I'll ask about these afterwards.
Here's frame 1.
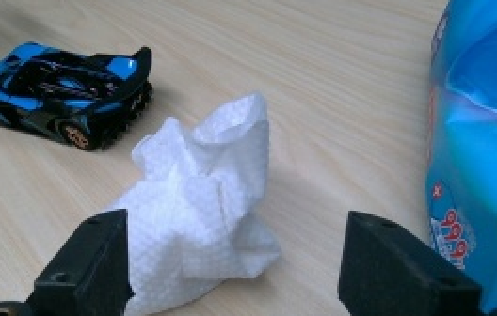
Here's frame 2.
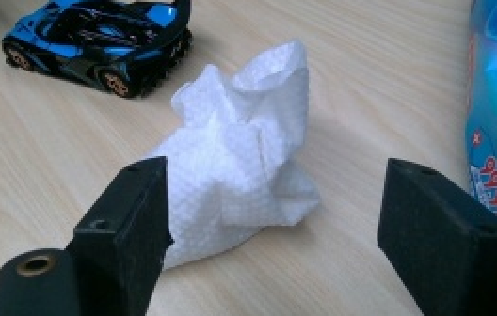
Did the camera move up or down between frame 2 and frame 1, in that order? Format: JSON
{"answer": "up"}
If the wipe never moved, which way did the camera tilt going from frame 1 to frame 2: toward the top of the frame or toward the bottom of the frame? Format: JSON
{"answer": "toward the bottom of the frame"}
